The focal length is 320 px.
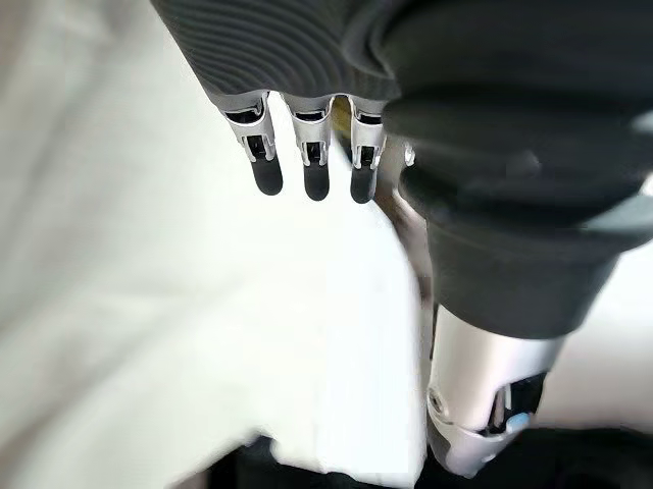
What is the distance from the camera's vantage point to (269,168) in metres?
0.170

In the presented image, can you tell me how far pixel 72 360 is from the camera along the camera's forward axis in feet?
0.975

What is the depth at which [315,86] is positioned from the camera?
0.079 m

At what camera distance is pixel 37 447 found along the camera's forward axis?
0.268 m

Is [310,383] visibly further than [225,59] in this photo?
Yes

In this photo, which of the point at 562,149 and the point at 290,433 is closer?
the point at 562,149

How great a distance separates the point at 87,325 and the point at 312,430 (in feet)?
1.012

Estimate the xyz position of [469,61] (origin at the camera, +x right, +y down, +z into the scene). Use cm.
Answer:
(1.9, -3.0, 4.8)

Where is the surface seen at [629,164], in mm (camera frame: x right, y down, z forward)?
(41, -15, 46)

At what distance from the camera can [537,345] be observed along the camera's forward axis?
66 mm

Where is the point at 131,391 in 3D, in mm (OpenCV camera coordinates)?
(-203, 122, 315)

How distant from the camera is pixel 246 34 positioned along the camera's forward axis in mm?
67

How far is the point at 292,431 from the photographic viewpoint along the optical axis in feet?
1.419

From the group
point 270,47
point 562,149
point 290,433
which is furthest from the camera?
point 290,433

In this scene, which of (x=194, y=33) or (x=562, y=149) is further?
(x=194, y=33)

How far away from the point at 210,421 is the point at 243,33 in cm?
39.0

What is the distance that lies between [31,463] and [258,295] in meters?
0.261

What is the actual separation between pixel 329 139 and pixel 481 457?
0.492ft

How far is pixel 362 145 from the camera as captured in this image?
159mm

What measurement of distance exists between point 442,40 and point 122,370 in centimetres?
37.3

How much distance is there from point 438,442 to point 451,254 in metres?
0.059

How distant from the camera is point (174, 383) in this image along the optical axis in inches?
13.54

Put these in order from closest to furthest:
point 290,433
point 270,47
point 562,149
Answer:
point 562,149 < point 270,47 < point 290,433
